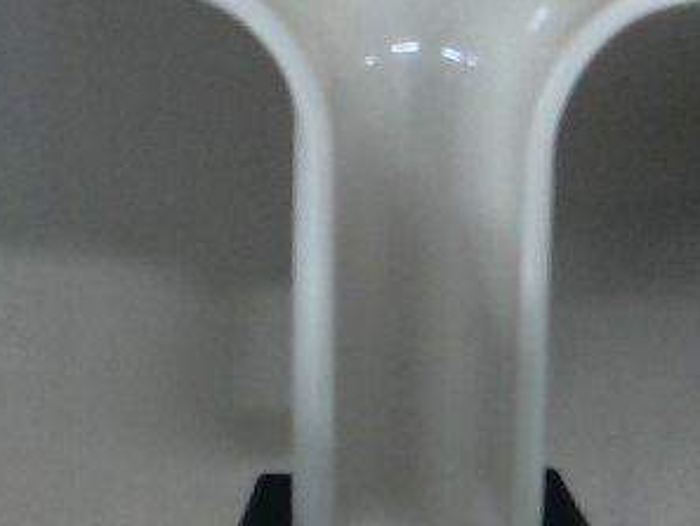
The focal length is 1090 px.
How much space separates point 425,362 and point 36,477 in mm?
111

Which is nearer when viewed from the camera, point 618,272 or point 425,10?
point 425,10

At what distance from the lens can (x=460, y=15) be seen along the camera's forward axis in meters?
0.150

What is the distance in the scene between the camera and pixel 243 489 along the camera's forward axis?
0.229 metres

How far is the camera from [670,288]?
221 mm

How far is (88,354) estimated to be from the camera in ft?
0.728

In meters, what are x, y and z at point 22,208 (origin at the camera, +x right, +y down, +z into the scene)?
(-0.065, -0.011, 0.214)

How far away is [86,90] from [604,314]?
11.2cm

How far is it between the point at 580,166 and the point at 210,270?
0.076m

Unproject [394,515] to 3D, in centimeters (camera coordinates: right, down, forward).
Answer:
(0.6, 3.6, 15.5)

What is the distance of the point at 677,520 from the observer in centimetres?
23.4

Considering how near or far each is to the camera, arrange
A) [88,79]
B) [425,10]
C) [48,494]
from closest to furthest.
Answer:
[425,10], [88,79], [48,494]

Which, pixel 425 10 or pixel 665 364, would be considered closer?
pixel 425 10

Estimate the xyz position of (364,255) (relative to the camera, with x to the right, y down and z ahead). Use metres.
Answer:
(0.002, -0.001, 0.151)

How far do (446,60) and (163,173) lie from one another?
0.080m

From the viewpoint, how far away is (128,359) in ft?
0.729

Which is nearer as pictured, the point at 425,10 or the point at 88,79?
the point at 425,10

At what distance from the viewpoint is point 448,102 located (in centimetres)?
15.1

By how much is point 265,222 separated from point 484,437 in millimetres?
81

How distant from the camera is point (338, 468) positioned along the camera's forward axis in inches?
5.73

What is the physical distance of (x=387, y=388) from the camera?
0.507 feet

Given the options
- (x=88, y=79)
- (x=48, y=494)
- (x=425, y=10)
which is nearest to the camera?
(x=425, y=10)
